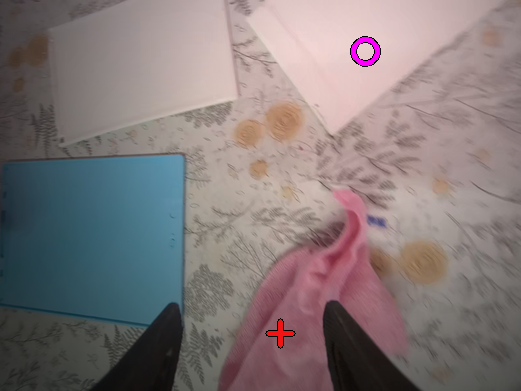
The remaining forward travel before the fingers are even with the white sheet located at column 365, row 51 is 19 centimetres.
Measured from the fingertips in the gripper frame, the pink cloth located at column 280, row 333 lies 3 centimetres right, 12 centimetres down and 7 centimetres forward.
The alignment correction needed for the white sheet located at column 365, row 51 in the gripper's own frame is 11 centimetres right and 11 centimetres up.
